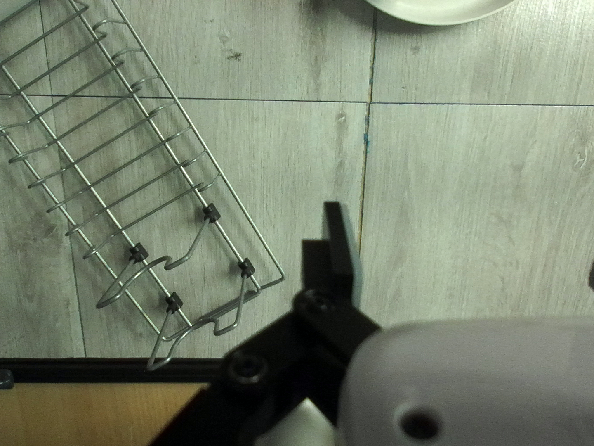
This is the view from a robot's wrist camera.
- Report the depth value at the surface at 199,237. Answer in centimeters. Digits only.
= 47.2
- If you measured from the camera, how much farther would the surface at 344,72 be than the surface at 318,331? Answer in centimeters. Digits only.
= 33.3
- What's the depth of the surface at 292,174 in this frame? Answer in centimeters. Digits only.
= 46.0
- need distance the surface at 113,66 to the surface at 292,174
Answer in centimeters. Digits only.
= 19.8
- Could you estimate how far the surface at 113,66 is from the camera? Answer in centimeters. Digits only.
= 41.6
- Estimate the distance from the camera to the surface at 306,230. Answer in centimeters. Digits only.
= 47.9
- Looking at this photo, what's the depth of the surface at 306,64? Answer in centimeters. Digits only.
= 42.8
